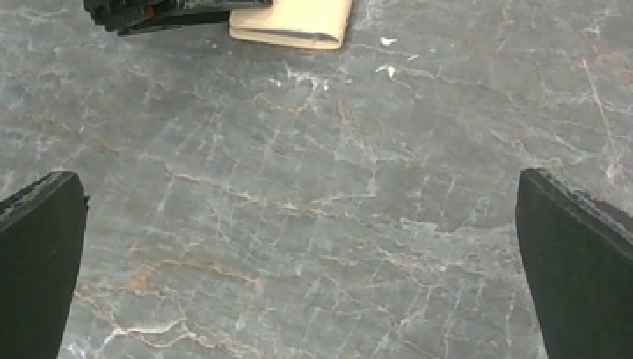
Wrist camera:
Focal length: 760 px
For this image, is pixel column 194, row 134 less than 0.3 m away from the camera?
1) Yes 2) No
2
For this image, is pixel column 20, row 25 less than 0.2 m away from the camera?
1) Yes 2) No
2
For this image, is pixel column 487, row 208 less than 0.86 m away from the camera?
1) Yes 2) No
1
